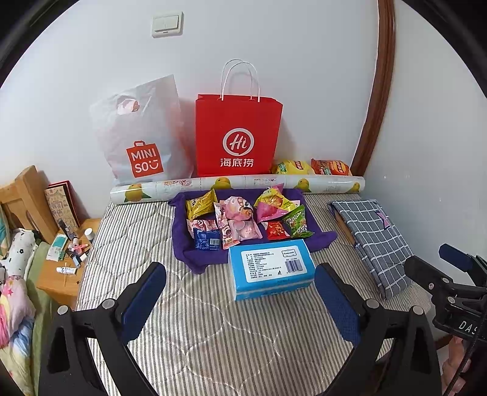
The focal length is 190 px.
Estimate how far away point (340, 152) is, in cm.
70.4
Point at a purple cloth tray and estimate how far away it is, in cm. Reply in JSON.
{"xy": [182, 240], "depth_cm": 36.8}
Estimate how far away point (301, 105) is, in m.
0.55
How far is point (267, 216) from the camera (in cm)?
46.7
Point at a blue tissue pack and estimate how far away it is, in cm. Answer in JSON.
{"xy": [270, 267], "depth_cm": 31.7}
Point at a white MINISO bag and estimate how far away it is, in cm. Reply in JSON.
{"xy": [140, 137], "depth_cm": 38.6}
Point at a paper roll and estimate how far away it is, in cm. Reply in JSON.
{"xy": [237, 184], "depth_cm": 51.0}
